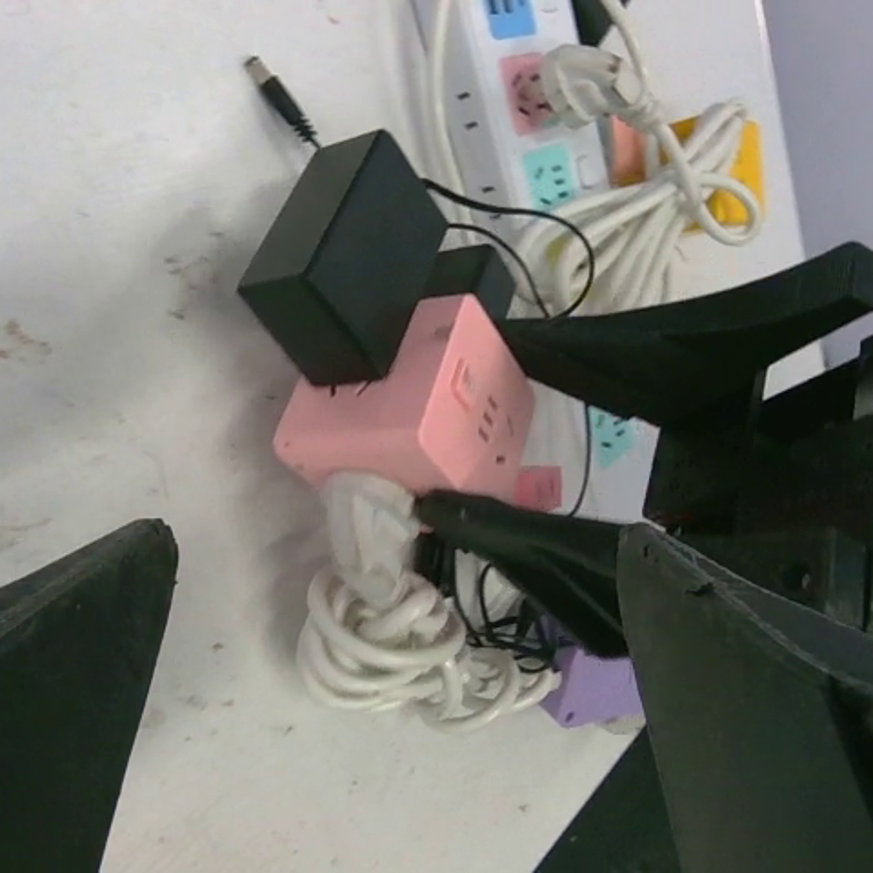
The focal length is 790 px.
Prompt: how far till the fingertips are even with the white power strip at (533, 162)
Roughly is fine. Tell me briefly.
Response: 25 cm more.

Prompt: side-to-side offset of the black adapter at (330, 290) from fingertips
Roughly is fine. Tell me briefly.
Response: 2 cm to the left or so.

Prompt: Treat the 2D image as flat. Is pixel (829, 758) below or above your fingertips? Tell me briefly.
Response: In the 2D image, pixel (829, 758) is below the fingertips.

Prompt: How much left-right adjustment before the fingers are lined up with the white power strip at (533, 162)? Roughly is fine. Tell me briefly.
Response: 6 cm to the right to line up with the white power strip at (533, 162).

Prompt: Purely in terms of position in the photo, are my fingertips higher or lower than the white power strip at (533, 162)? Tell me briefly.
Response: The fingertips are lower in the photo.

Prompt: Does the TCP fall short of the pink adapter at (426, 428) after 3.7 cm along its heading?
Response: Yes.

